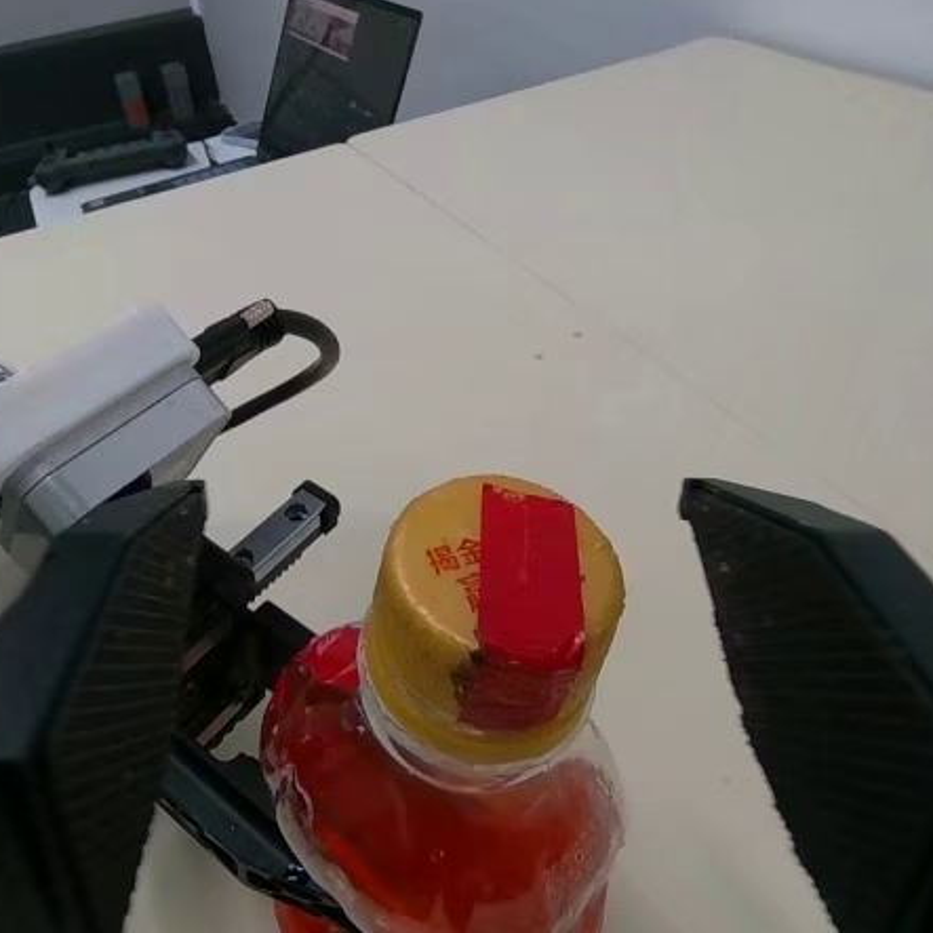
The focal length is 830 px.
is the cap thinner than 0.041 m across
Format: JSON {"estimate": true}
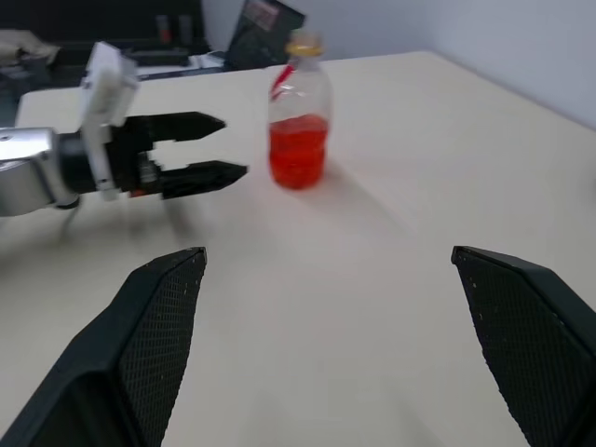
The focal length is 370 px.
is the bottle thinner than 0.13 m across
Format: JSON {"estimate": true}
